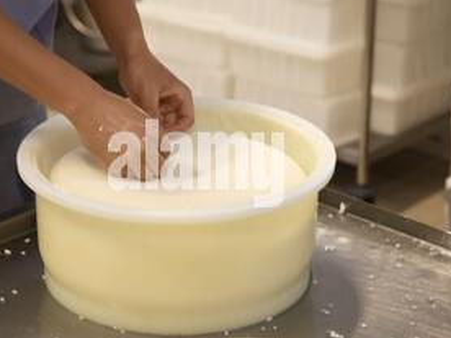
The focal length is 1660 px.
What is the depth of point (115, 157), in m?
1.86
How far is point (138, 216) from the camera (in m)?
1.74
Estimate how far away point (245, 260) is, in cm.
179.2
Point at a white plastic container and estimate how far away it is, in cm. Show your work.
Pixel: (178, 240)
Edges: (41, 250), (312, 224)
Span in pixels = √((312 − 41)² + (250 − 224)²) = 272 px
True span ≈ 29.7 cm
Distance = focal length × true span ÷ span in pixels = 1660 × 29.7 ÷ 272 = 181.3 cm
